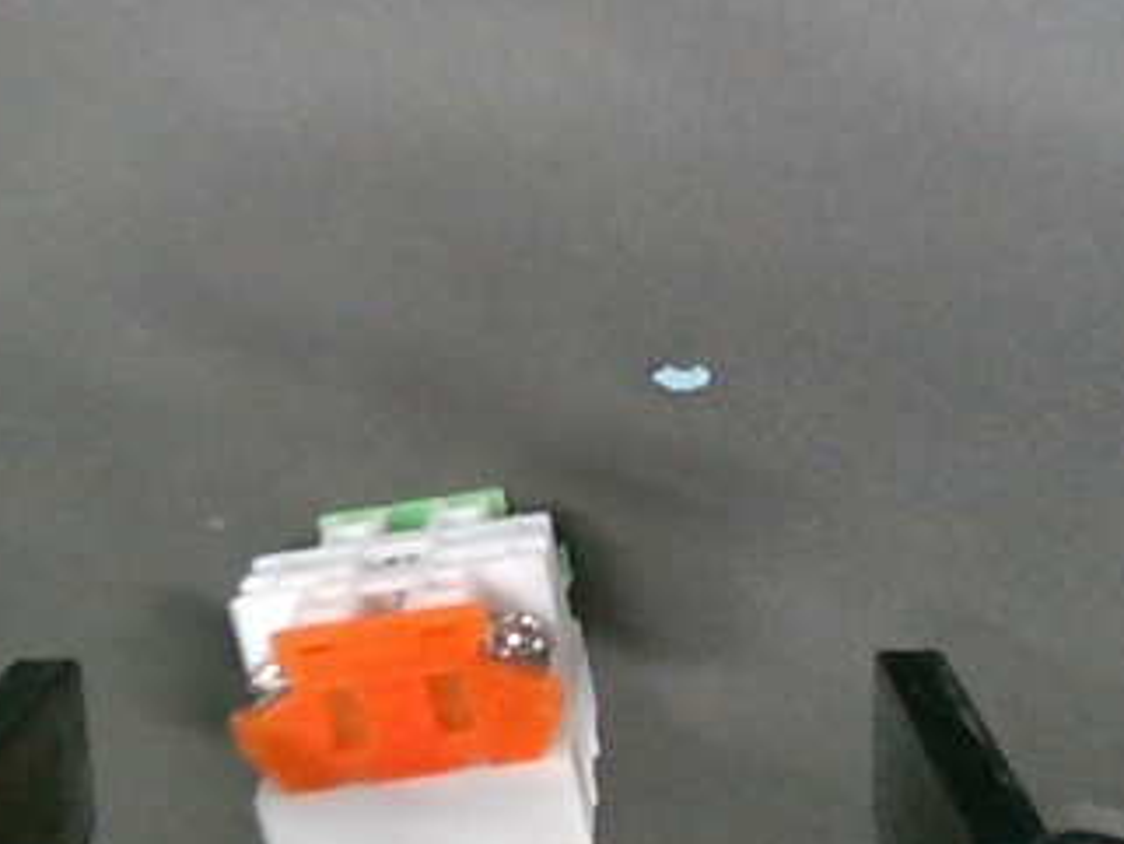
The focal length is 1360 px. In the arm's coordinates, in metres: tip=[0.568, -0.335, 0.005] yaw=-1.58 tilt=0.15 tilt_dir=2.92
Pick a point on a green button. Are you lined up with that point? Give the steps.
Green button: at (414, 730)
Where the gripper would land: (485, 745)
Gap right in the picture: about -0.006 m
Gap up in the picture: about 0.012 m
Picture right, in the arm's axes = (cos(yaw), sin(yaw)) = (cos(-1.58), sin(-1.58)) = (-0.009, -1.000)
Picture up, in the arm's axes = (-sin(yaw), cos(yaw)) = (1.000, -0.009)
Move = gap right * picture right + gap up * picture up = -0.006 * (-0.009, -1.000) + 0.012 * (1.000, -0.009) = (0.012, 0.006) m
Target = tip + move = (0.568, -0.335) + (0.012, 0.006) = (0.580, -0.329) m
Distance to move = sqrt(0.012^2 + 0.006^2) = 0.013 m
Lined up (within 0.02 m)? 0.013 < 0.02, so yes
